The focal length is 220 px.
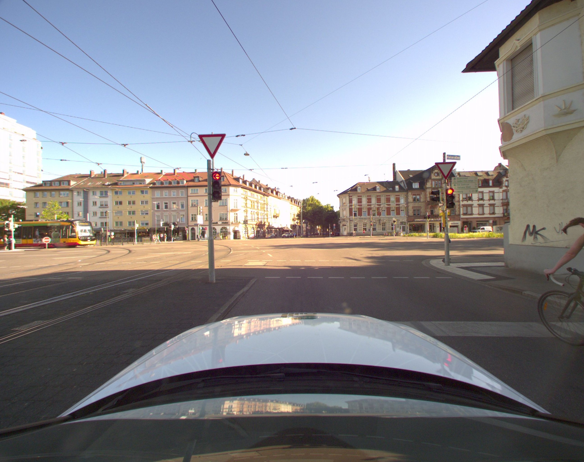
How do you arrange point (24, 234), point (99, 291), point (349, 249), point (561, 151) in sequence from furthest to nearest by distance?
point (24, 234) > point (349, 249) > point (561, 151) > point (99, 291)

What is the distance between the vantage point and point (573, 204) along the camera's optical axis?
5795mm

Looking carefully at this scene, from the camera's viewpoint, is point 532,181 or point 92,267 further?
point 92,267

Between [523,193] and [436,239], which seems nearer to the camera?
[523,193]

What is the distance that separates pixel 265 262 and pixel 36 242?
34.4m

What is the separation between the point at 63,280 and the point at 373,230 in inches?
2303

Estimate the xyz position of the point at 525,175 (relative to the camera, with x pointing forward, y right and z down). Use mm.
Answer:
(6975, 7333, -1692)

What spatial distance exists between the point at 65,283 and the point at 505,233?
1425 centimetres

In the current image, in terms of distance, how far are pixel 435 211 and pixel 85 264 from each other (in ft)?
215

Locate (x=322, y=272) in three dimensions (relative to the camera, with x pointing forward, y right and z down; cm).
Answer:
(781, 96, 152)

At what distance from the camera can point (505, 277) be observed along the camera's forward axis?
6.45 m

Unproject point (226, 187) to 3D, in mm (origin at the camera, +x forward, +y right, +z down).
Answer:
(58115, -18628, -11143)

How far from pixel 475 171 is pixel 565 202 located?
69.9 meters

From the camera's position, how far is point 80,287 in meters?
5.91

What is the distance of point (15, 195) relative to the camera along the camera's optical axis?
75806 mm

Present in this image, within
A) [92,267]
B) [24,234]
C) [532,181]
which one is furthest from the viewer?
[24,234]

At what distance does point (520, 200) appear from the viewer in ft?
23.6

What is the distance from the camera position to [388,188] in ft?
191

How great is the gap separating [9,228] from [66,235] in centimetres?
502

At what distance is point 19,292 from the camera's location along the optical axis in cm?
564

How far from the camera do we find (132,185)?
58.4 meters

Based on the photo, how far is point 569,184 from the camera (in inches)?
231

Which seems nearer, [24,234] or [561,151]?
[561,151]
